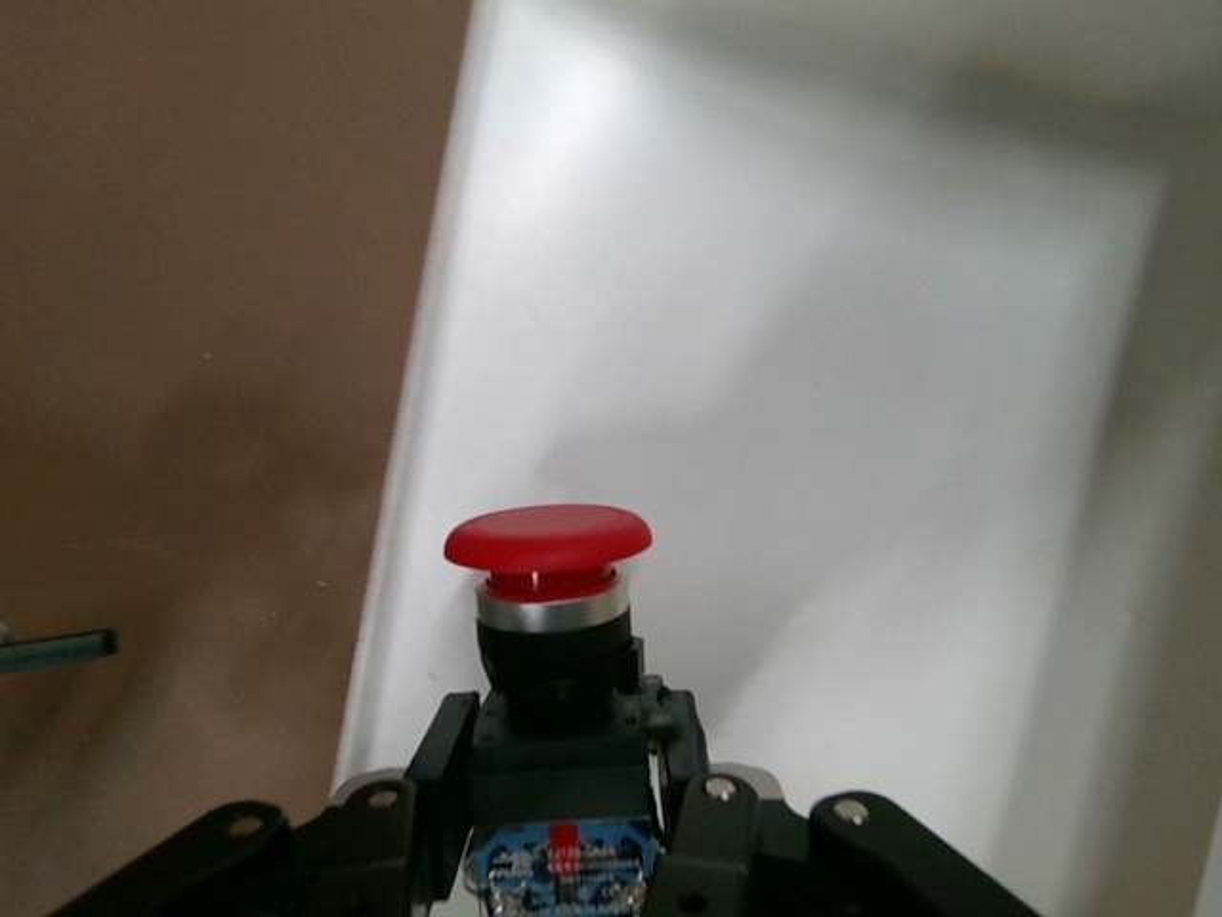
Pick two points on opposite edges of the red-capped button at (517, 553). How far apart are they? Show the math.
True size ≈ 3.6 cm
Edge pixels: (445, 553), (638, 553)
Apparent size = 638 - 445 = 193 px
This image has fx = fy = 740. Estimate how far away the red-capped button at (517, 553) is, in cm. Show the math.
Distance = focal length · true size / apparent size = 740 · 3.6 / 193 = 13.8 cm
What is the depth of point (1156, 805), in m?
0.26
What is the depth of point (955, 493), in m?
0.28
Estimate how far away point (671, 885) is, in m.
0.09
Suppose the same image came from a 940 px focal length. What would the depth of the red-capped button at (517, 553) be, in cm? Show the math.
Distance = focal length · true size / apparent size = 940 · 3.6 / 193 = 17.5 cm
